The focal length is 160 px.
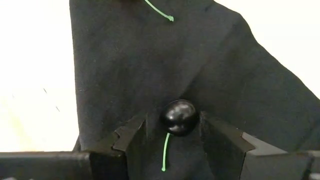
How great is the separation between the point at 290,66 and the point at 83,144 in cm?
17.3

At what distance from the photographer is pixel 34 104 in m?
0.116

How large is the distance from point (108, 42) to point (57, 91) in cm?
5.2

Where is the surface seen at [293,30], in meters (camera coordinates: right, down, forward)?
(0.109, -0.051, 0.132)

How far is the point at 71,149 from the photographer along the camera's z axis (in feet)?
0.387

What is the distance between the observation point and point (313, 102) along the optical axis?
0.138 metres

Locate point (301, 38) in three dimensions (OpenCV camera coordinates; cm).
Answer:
(11.7, -4.5, 13.3)

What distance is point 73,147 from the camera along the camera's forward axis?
11.8 centimetres

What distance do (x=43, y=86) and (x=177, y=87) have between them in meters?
0.097

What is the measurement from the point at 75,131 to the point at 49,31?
74 millimetres

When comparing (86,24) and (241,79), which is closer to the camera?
(86,24)

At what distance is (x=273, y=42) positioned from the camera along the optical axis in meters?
0.131

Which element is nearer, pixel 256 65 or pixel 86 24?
pixel 86 24

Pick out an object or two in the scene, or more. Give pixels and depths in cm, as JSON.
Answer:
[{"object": "dark ball", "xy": [192, 120], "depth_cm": 10.6}, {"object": "green stem", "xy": [165, 149], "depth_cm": 12.0}]

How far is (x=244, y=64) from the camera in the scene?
0.417 feet

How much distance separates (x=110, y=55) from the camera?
0.361 feet
